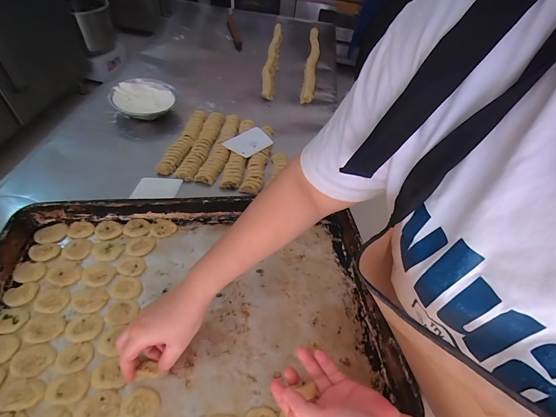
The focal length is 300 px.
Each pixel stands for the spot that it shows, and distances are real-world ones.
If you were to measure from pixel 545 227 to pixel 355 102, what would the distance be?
171 mm

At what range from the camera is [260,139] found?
2.859 feet

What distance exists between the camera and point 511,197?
0.18 metres

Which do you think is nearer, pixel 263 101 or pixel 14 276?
pixel 14 276

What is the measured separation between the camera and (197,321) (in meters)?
0.39

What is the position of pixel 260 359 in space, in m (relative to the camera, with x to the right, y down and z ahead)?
(-0.026, 0.222, 0.436)

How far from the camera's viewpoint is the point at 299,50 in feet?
4.19

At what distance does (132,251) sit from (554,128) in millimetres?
563

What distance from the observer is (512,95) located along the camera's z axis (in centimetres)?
17.7

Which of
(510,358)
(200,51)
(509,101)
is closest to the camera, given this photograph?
(509,101)

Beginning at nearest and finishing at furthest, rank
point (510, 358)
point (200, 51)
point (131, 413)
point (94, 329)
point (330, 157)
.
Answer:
point (510, 358) < point (330, 157) < point (131, 413) < point (94, 329) < point (200, 51)

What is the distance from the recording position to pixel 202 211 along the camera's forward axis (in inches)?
23.00

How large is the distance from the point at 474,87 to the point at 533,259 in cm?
11.4

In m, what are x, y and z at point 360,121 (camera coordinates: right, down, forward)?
(0.075, -0.080, 0.270)

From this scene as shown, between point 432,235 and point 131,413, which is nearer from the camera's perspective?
point 432,235

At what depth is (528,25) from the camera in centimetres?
16.7

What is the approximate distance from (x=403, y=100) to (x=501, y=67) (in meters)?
0.06

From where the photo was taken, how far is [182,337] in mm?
383

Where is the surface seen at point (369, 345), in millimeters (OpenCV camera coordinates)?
(143, 215, 465)

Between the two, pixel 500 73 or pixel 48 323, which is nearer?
pixel 500 73

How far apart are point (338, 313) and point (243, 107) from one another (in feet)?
2.46

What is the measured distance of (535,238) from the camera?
17.7 cm

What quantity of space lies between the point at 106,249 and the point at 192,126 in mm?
487
